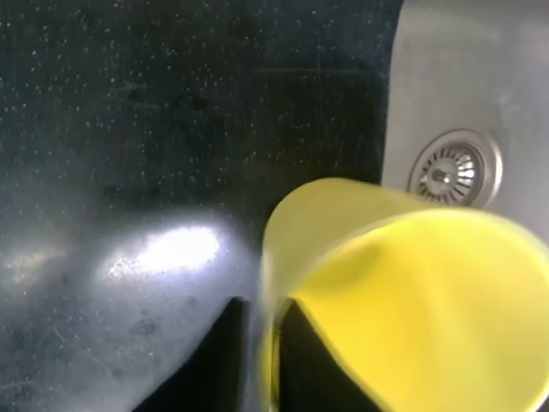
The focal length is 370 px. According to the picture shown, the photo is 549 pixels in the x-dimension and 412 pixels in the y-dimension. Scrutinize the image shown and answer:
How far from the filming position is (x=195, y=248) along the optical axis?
0.155 m

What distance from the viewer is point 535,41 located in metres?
0.186

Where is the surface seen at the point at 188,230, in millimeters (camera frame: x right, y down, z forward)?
(-36, 10, 152)

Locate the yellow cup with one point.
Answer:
(422, 309)

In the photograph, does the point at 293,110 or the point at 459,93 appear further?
the point at 459,93

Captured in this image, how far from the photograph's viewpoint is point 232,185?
0.504 ft

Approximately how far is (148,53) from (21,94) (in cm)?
4.6

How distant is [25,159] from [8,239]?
3.2cm

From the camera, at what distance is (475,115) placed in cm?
18.6

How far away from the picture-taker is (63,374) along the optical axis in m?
0.151

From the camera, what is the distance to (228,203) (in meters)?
0.155

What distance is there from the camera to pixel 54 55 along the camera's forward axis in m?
0.121

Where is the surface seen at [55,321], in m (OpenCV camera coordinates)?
(-0.090, 0.047, 0.144)

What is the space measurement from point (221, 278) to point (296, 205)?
0.153 feet

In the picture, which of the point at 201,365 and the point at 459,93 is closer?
the point at 201,365

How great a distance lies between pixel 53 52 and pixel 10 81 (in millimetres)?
18

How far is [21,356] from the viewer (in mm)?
143
